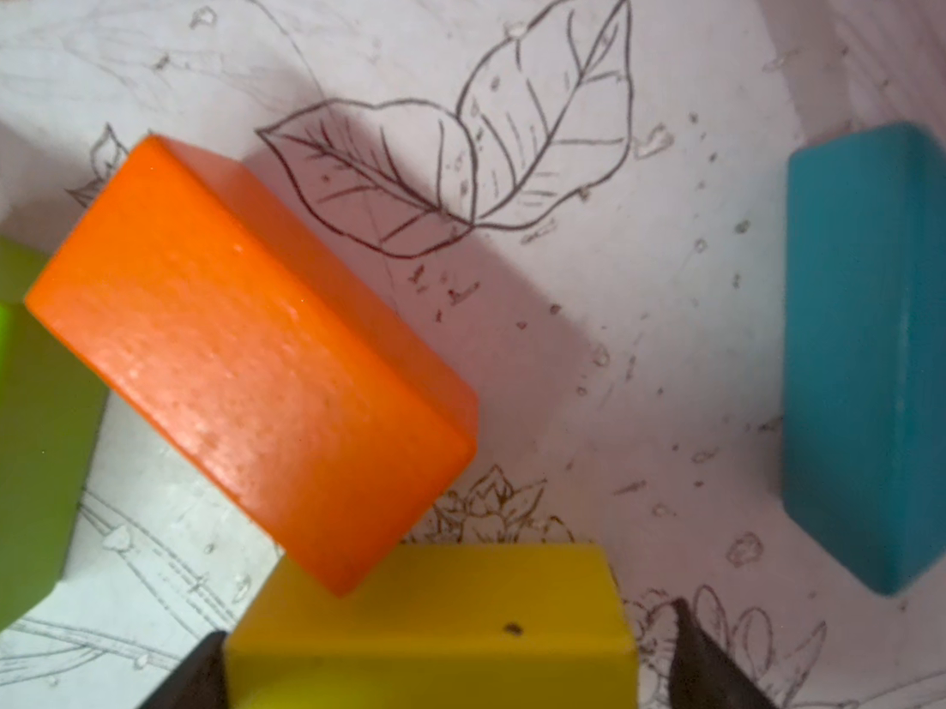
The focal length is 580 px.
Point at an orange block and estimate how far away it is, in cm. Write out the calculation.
Position in the image: (194, 294)
Opposite edges: (95, 200), (424, 510)
Size in the image = sqrt((424 - 95)^2 + (510 - 200)^2) = 452 px
Actual size: about 5.9 cm
Depth = focal length * actual size / size in the image = 580 * 5.9 / 452 = 7.6 cm
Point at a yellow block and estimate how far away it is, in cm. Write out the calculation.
Position in the image: (434, 701)
Opposite edges: (229, 689), (635, 689)
Size in the image = 635 - 229 = 406 px
Actual size: about 5.8 cm
Depth = focal length * actual size / size in the image = 580 * 5.8 / 406 = 8.3 cm
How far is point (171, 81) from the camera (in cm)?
10.4
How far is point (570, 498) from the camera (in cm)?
10.9
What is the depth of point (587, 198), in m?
0.10
